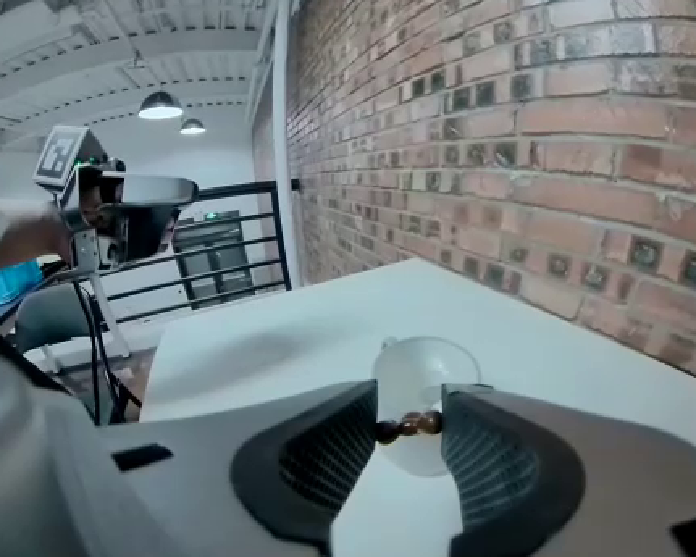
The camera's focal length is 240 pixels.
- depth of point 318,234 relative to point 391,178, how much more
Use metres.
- Roughly 0.87 metres.
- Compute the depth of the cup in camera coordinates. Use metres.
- 0.18 metres.
